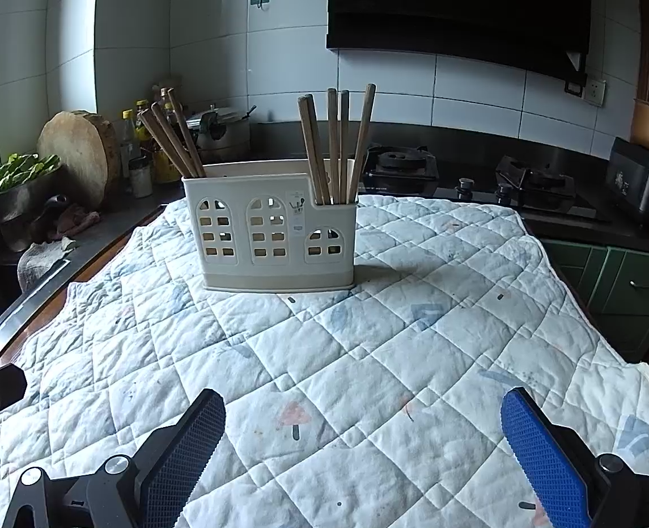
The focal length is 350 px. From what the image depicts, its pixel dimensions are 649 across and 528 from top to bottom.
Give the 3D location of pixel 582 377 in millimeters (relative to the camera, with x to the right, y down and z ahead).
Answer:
(257, 110, 266)

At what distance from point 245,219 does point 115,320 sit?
20.9 centimetres

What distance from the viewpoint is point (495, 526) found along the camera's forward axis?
165 millimetres

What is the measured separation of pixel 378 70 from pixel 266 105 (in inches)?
16.69

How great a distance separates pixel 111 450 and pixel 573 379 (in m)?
0.437

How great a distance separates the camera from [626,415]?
0.201 m

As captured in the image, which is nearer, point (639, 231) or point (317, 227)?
point (317, 227)

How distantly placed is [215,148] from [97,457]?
3.260 ft

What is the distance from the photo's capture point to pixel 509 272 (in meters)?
0.451

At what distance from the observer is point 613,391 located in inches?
8.90

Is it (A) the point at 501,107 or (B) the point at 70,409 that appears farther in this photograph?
(A) the point at 501,107

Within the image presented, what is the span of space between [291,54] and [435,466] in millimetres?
1273

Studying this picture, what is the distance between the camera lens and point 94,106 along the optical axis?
0.812 metres

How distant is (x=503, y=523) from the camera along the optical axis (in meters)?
0.165

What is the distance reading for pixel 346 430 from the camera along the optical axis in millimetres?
252

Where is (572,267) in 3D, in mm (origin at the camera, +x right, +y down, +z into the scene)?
(630, -3, 732)

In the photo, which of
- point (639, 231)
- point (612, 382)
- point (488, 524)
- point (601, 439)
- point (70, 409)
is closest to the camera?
point (488, 524)

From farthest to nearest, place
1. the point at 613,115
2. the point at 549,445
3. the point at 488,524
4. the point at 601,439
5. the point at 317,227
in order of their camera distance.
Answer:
the point at 613,115, the point at 317,227, the point at 601,439, the point at 488,524, the point at 549,445

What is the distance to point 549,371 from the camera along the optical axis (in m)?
0.284

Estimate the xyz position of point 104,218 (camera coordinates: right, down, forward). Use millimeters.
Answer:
(-582, -132, 783)

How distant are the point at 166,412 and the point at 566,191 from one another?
1092mm

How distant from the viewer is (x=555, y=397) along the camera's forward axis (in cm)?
25.5
